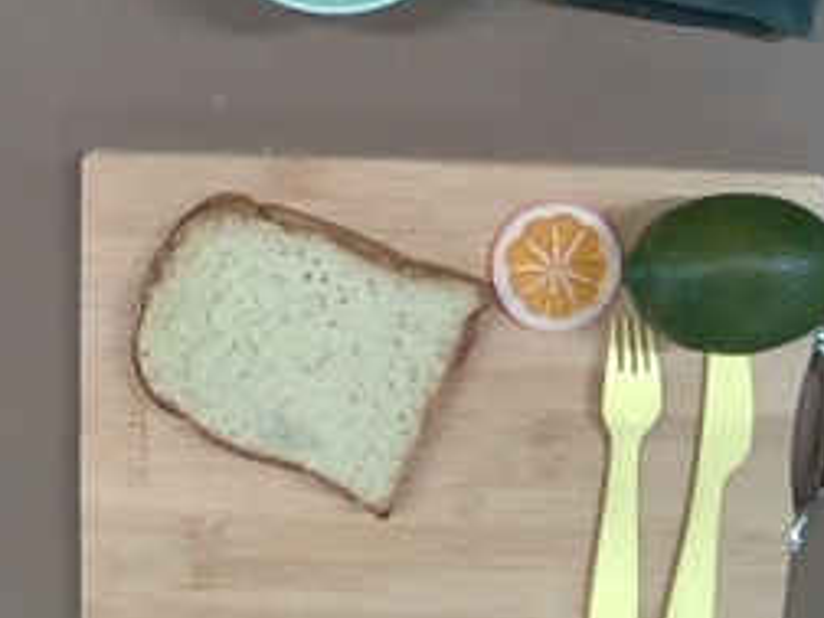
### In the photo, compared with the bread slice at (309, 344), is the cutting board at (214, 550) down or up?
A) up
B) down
B)

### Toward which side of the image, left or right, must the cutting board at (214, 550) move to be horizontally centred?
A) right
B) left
A)

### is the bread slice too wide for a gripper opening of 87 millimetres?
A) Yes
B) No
A)

